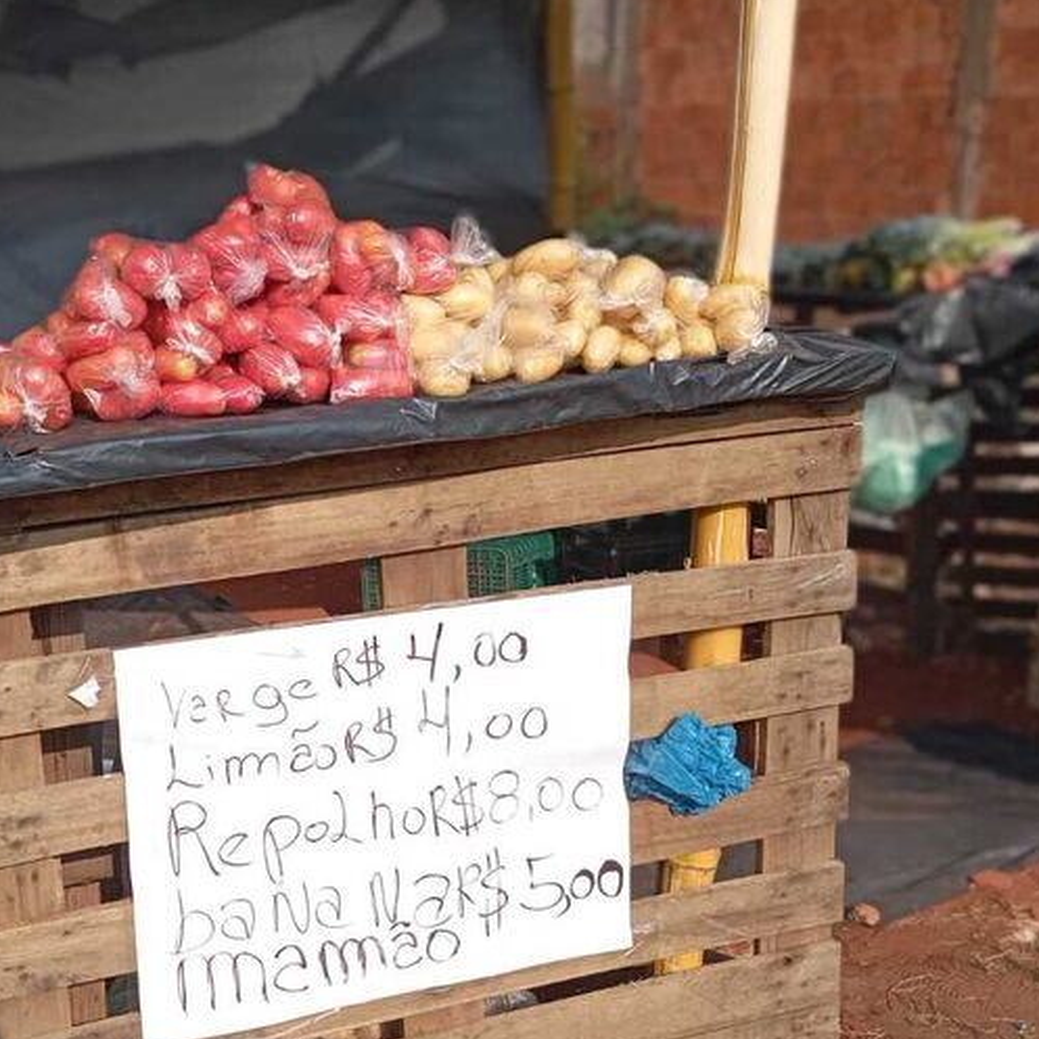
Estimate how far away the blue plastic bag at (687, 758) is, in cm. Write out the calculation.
Opposite edges: (623, 770), (751, 770)
True size ≈ 25.7 cm
Size in pixels = 751 - 623 = 128 px
Focal length ≈ 1720 px
Depth = focal length × true size / size in pixels = 1720 × 25.7 / 128 = 345.3 cm
